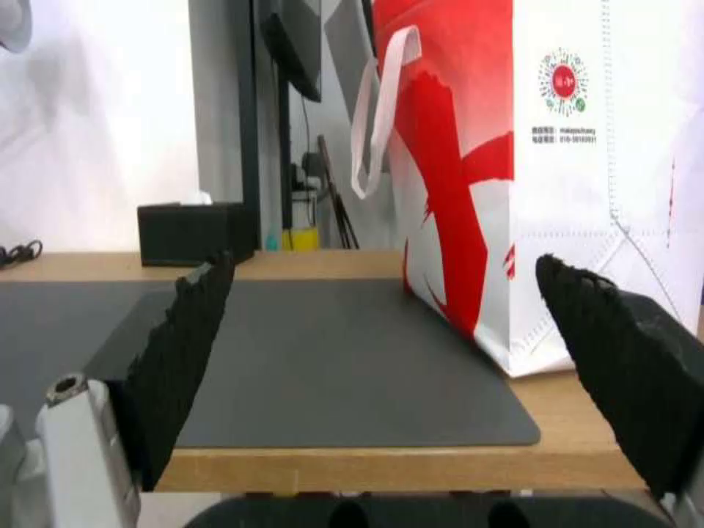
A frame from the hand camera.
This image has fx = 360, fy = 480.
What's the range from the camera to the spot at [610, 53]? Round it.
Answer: Somewhere near 30 cm.
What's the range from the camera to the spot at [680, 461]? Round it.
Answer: Somewhere near 7 cm.
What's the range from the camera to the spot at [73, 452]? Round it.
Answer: Somewhere near 6 cm.
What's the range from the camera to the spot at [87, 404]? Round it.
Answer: Somewhere near 7 cm.
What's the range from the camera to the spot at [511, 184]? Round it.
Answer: Somewhere near 29 cm.
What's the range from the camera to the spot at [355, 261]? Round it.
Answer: Somewhere near 73 cm.
